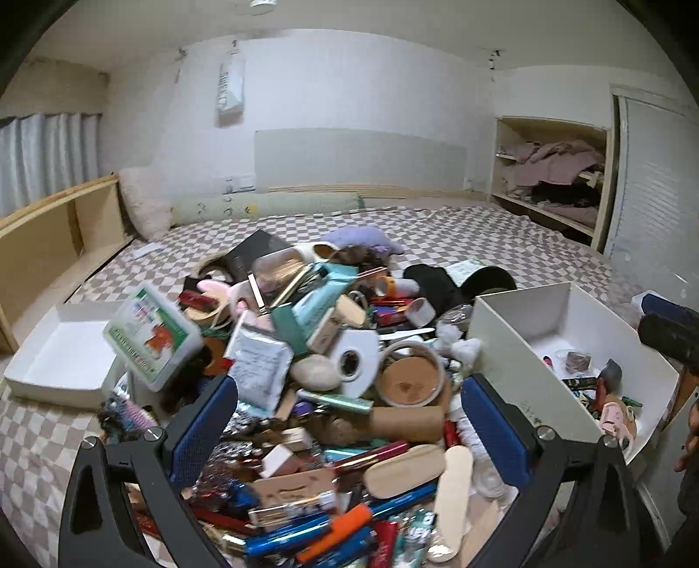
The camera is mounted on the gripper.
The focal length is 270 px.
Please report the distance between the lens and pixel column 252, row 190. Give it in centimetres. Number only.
115.0
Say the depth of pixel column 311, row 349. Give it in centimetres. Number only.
30.7
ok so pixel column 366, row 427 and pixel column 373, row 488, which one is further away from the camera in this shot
pixel column 366, row 427
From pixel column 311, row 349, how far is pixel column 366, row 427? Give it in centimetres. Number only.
10.9
